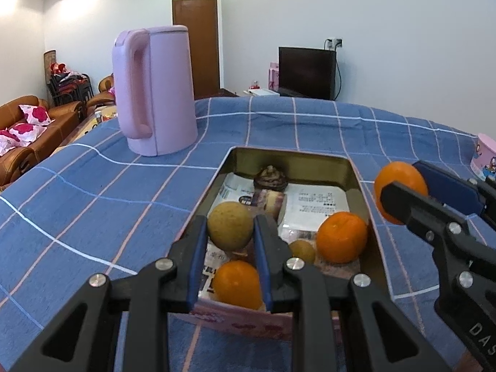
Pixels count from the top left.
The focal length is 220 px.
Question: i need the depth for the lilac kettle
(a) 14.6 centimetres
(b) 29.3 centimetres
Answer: (b) 29.3 centimetres

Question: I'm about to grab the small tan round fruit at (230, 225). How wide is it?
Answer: 2.3 centimetres.

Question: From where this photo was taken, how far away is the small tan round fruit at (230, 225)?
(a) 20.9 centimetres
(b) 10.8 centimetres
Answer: (b) 10.8 centimetres

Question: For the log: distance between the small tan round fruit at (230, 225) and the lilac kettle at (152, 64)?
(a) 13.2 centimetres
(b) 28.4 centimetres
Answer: (b) 28.4 centimetres

